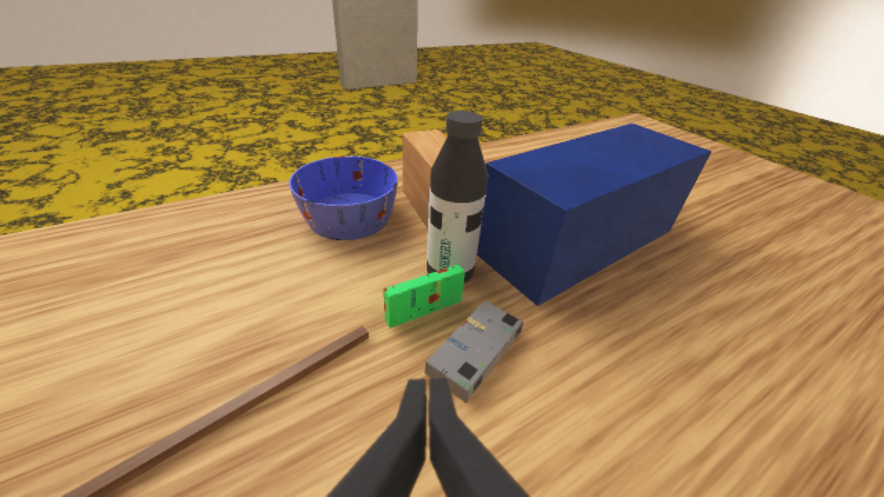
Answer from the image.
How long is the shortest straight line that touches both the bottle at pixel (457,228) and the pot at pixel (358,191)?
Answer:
6.9 cm
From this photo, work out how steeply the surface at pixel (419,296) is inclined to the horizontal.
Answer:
90 degrees
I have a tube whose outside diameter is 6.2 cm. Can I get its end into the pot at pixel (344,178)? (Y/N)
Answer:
Y
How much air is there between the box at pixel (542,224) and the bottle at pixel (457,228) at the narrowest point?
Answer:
1.4 cm
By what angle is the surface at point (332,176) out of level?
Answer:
78 degrees
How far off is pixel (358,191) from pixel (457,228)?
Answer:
22.1 cm
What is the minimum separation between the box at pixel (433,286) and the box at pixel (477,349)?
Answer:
2.4 cm
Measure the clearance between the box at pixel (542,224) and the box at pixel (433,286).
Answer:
5.9 cm
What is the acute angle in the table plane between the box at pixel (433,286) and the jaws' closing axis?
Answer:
27 degrees
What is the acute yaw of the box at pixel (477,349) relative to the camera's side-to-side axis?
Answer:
53 degrees
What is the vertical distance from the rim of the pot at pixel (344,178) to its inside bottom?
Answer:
4.9 cm
